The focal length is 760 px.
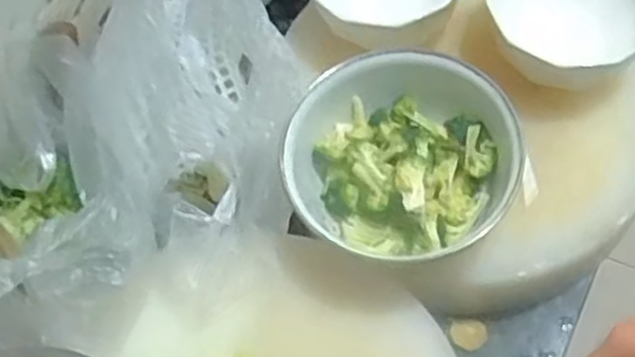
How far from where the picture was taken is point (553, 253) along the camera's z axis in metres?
0.621

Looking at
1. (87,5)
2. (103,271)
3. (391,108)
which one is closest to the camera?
(103,271)

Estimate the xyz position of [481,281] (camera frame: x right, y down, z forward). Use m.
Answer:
(0.138, 0.087, 0.628)

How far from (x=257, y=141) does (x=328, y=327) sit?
0.165 metres

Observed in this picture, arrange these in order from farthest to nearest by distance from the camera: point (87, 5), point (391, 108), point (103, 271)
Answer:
point (87, 5)
point (391, 108)
point (103, 271)

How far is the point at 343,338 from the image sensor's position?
621mm

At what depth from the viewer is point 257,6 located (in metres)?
0.620

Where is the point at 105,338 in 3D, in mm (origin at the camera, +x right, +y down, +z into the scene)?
(-170, 131, 636)

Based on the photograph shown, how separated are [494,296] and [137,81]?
13.94 inches

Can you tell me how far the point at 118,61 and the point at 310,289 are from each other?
248mm

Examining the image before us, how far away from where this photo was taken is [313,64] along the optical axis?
0.762 metres

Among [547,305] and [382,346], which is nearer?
[382,346]

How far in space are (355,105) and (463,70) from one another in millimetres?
100

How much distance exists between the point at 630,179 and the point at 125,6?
46.0 centimetres

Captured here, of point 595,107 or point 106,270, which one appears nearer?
point 106,270

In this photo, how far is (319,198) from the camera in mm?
661

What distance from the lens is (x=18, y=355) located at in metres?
0.571

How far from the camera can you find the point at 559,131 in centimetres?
68.0

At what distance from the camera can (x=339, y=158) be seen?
2.117ft

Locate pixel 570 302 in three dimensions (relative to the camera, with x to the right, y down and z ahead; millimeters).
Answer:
(240, 118, 695)

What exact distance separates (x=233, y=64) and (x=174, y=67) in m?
0.060

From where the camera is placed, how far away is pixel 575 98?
2.318 ft
